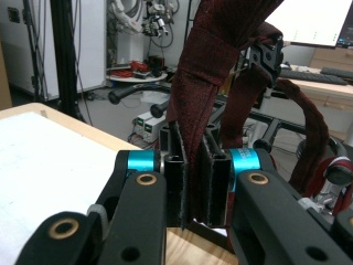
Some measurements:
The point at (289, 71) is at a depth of 54 inches.
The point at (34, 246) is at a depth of 2 inches.
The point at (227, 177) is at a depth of 3 inches.
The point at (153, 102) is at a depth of 101 inches.
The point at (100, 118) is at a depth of 82 inches.
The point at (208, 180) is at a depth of 3 inches.
